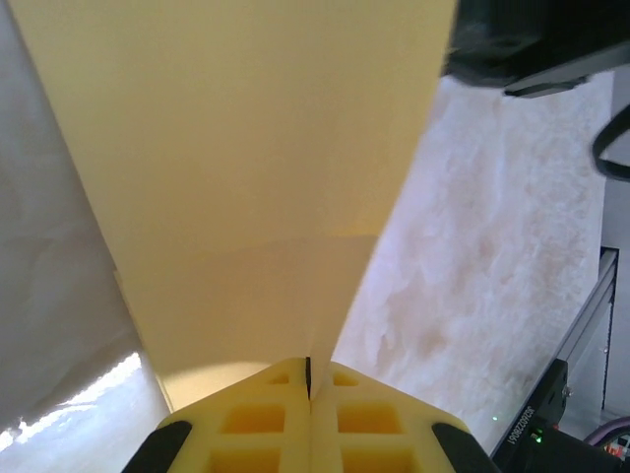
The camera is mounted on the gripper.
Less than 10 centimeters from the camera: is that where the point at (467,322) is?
no

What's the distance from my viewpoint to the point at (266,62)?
9.8 centimeters

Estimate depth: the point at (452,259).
20.8 centimeters

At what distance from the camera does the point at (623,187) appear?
45.8 centimeters

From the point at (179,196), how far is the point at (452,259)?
15.9 centimeters

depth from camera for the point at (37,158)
8.1 centimeters

